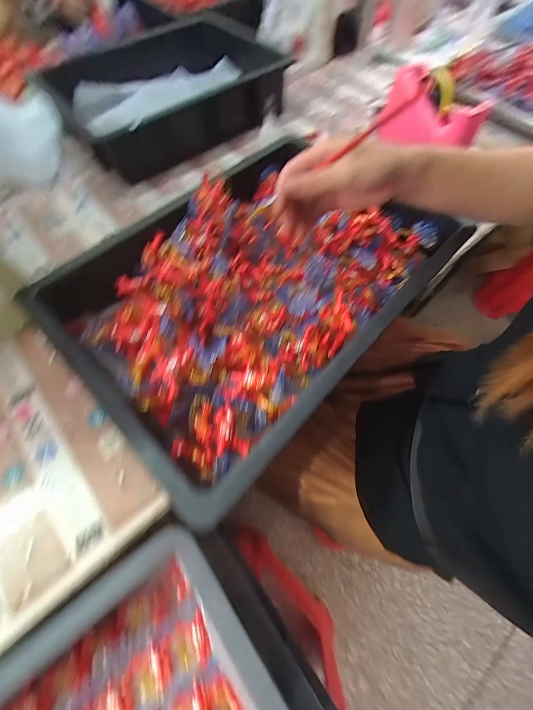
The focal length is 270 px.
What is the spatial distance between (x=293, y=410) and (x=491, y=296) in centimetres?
138.3

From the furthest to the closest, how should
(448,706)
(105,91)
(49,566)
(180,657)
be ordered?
(448,706), (105,91), (180,657), (49,566)

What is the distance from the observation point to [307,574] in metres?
0.841

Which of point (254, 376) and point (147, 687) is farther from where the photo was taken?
point (147, 687)

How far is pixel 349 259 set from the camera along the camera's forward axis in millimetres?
395

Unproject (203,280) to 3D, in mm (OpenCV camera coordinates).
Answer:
(-70, -82, 301)

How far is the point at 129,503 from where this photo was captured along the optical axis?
0.278 metres

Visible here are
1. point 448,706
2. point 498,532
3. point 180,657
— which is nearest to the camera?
point 498,532

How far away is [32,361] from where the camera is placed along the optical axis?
13.76 inches

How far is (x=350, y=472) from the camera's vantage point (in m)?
0.381

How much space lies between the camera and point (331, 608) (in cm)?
81.6

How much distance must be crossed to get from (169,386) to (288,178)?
0.689 feet

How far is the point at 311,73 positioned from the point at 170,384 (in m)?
0.887

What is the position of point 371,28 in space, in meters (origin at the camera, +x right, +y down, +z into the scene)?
(0.310, -0.964, 0.806)

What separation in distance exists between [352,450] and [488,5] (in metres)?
1.401

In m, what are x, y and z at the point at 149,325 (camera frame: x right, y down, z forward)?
(-0.117, -0.030, 0.273)

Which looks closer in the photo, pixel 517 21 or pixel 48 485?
pixel 48 485

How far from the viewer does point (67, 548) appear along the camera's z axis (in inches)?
10.30

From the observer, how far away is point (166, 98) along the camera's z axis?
70.0 centimetres

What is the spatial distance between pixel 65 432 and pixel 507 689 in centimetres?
131.4

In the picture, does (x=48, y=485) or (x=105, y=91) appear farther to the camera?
(x=105, y=91)

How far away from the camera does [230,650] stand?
248mm

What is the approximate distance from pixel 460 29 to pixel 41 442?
143.9 centimetres
